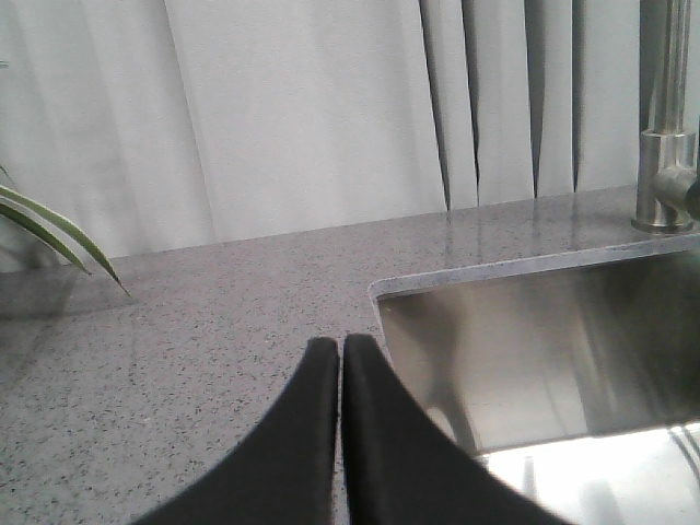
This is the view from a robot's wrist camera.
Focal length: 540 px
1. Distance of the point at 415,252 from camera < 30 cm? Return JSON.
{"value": false}
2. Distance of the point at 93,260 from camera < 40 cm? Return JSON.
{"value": false}
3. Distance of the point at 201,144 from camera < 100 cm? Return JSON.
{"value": true}
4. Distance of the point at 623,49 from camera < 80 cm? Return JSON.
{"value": true}
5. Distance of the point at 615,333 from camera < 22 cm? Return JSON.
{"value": false}
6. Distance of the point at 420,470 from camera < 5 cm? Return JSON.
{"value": false}
